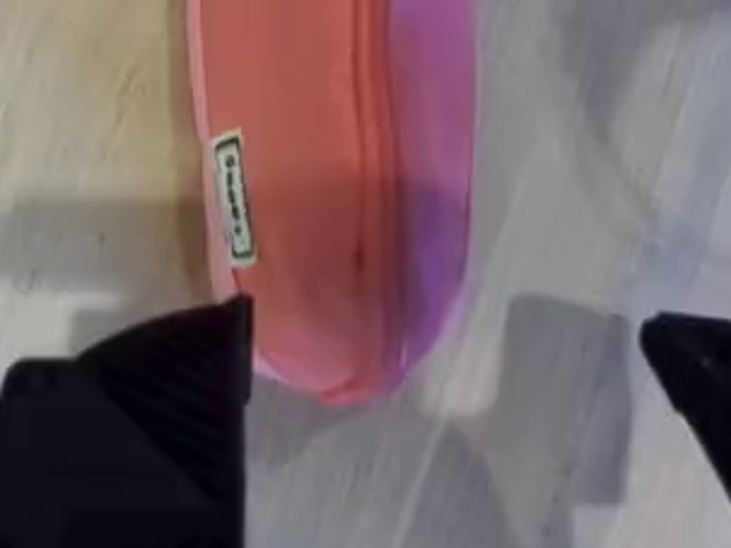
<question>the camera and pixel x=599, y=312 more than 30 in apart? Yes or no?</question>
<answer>no</answer>
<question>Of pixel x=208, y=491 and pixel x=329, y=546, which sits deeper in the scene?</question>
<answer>pixel x=329, y=546</answer>
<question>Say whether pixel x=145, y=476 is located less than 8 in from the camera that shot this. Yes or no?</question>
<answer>yes</answer>
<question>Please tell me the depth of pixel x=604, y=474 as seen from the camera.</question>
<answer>12.0 in</answer>
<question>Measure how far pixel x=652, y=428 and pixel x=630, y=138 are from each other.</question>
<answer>3.8 in</answer>
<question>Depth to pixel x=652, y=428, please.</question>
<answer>12.1 in</answer>
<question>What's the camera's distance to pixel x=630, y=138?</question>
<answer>12.3 in</answer>
